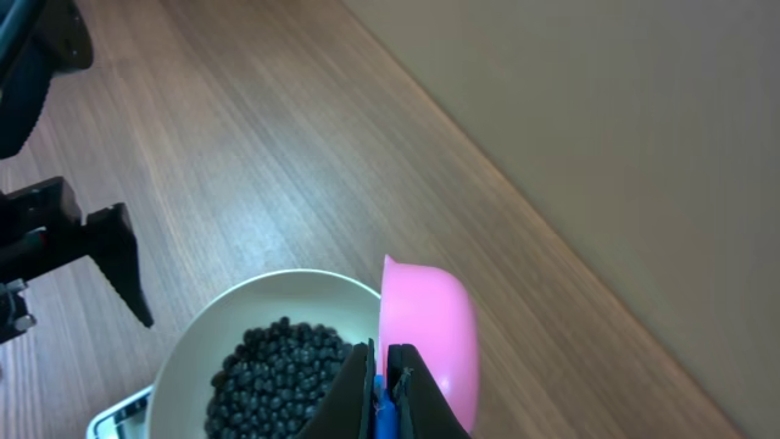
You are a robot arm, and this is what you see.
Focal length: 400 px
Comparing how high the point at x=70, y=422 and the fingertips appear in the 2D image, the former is lower.
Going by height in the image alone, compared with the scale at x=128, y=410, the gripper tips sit higher.
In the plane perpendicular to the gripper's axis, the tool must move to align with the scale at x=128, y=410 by 19.4 centimeters to the left and 18.2 centimeters down.
